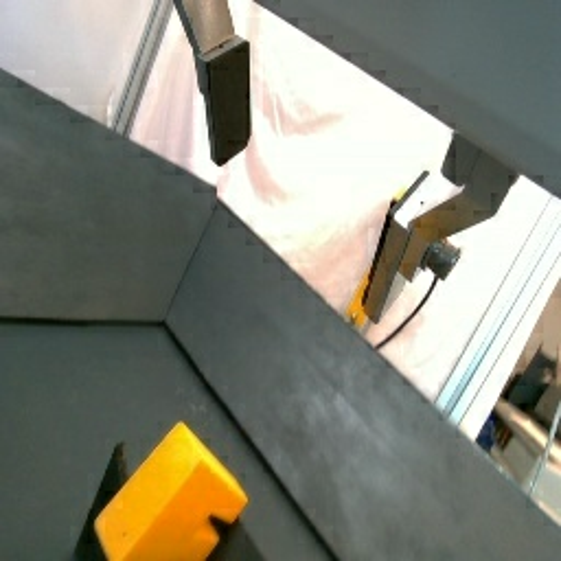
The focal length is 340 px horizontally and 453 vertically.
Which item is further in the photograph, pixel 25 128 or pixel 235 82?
pixel 25 128

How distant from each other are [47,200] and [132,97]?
2.049 ft

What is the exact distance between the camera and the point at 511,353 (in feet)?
1.604

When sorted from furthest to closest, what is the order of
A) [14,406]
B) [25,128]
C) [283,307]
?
[283,307] → [25,128] → [14,406]

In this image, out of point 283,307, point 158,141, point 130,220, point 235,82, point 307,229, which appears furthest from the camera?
point 158,141

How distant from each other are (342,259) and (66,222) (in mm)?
446

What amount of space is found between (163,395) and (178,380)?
0.041m

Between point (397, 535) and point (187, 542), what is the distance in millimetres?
270

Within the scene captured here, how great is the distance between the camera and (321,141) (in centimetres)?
69.4

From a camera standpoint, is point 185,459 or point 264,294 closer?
point 185,459

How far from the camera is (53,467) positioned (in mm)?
277

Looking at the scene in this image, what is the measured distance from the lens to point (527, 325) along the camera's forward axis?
1.576ft

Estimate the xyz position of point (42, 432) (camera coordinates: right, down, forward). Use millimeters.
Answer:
(-199, 97, 293)

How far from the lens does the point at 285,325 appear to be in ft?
1.723

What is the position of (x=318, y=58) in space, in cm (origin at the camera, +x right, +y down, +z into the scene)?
(9.4, -35.4, 71.6)

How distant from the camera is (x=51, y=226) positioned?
15.66 inches

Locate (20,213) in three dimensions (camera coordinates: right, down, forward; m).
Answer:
(-0.277, -0.057, 0.372)

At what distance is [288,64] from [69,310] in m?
0.589

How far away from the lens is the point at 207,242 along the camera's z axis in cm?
60.9

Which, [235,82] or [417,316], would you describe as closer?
[235,82]

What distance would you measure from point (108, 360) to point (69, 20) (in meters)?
0.736

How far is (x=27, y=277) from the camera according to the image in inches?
14.59

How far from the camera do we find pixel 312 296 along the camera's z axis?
0.552 metres
